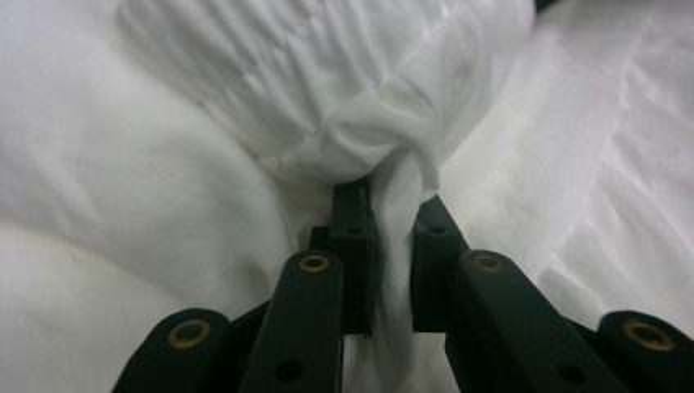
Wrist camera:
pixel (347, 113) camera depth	9.4 centimetres
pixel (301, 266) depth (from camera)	7.1 centimetres
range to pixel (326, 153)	9.6 centimetres
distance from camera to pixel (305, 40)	10.0 centimetres
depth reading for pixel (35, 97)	10.9 centimetres
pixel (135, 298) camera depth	9.6 centimetres
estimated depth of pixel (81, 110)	11.0 centimetres
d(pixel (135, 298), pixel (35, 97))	7.2 centimetres
